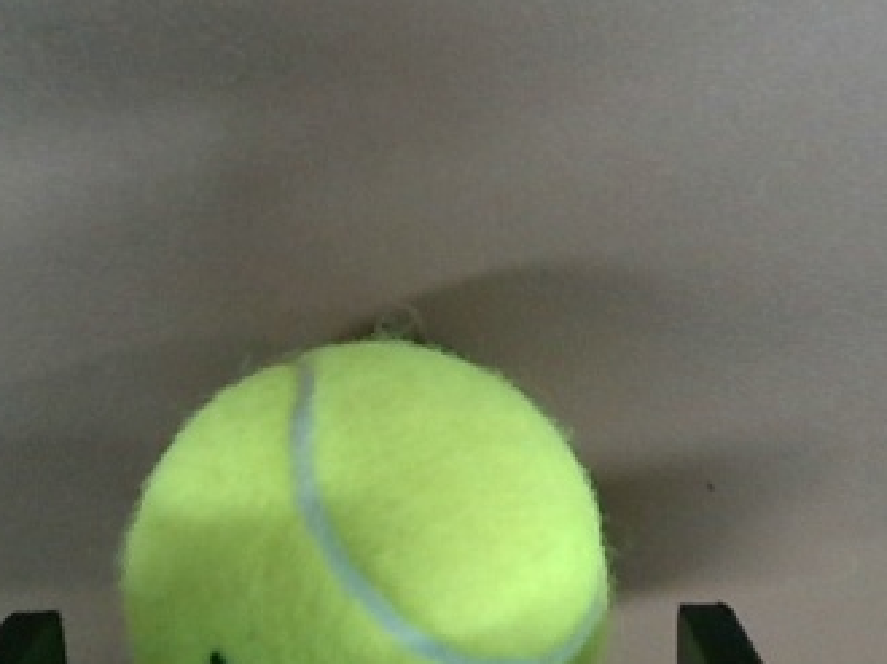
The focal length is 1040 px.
Work out how far the gripper fingertips are from the tennis ball near (364, 595).
43 millimetres
